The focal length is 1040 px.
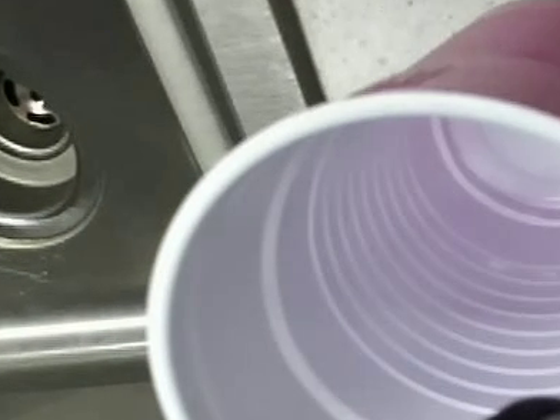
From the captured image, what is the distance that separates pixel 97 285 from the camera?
22.41 inches

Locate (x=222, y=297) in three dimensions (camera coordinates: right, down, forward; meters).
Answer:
(-0.009, 0.014, 0.175)

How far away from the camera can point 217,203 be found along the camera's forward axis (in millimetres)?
158

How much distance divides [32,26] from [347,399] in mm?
342

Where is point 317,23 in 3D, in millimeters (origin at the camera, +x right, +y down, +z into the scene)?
(12, -54, 308)

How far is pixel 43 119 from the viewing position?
567mm

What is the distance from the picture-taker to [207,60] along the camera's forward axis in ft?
1.070

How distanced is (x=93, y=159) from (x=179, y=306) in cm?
38.1

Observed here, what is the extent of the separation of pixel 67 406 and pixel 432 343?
1.255 feet

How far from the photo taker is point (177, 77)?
33.5cm

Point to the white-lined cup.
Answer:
(465, 309)

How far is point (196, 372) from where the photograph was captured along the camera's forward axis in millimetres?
171

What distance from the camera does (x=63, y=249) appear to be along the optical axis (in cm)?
56.8

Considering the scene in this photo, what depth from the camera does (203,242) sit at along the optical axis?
0.165m
